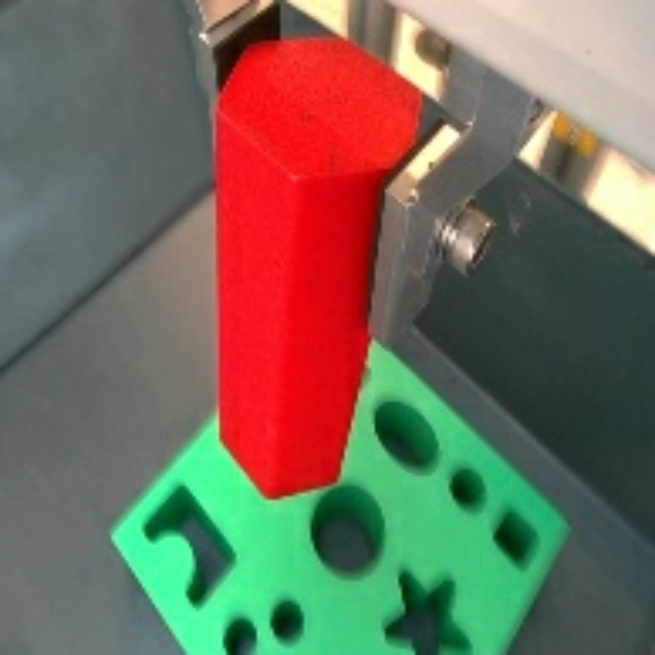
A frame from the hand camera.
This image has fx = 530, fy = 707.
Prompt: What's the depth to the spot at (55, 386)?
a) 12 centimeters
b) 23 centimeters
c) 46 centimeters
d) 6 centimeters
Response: c

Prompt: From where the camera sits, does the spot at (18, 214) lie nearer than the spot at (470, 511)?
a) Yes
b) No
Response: b

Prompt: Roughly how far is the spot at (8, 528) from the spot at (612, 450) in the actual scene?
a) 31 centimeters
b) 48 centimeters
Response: b

